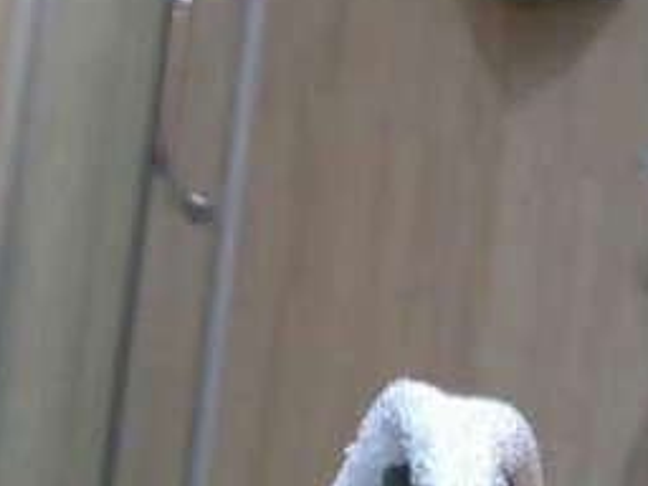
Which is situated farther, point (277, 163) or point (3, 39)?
point (277, 163)

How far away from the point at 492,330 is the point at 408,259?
15.6 cm

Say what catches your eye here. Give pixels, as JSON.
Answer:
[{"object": "towel", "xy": [441, 454]}]

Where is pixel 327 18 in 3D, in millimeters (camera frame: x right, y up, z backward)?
(11, 230, -1129)

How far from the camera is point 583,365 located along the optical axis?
1.125 m

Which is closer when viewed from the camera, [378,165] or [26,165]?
[26,165]

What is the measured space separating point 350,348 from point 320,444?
0.110 m

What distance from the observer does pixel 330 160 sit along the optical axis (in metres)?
1.143

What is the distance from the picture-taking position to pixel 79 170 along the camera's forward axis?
0.906m

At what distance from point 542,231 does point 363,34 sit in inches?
13.54

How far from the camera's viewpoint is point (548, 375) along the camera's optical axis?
46.01 inches

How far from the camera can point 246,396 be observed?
1.076m

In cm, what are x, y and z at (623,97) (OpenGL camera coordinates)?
(42.5, 15.3, -111.6)

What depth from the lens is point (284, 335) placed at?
1.122m

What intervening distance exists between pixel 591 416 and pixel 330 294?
0.383 metres

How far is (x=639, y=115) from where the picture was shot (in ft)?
3.578

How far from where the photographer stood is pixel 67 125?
3.026ft

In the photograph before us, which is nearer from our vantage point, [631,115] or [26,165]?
[26,165]
